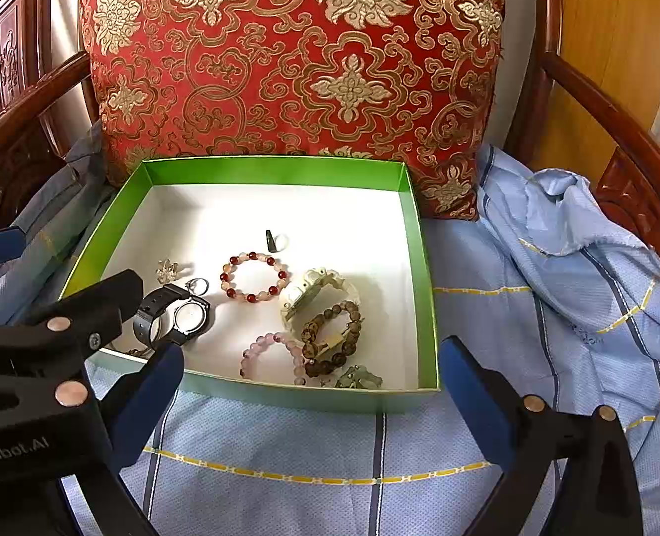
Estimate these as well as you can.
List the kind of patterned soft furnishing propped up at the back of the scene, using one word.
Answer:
Cushion
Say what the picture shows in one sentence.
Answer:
A robot gripper is positioned in front of an open green-rimmed box holding bracelets, watches and small trinkets, set on blue striped cloth with a red and gold cushion behind it.
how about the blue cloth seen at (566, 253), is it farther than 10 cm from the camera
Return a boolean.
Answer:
True
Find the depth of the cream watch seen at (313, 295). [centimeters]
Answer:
24.2
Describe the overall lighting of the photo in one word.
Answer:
Bright
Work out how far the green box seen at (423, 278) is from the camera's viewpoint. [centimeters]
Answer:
20.4
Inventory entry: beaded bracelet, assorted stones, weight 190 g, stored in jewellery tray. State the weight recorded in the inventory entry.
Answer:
190 g
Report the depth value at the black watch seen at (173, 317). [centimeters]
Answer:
24.5
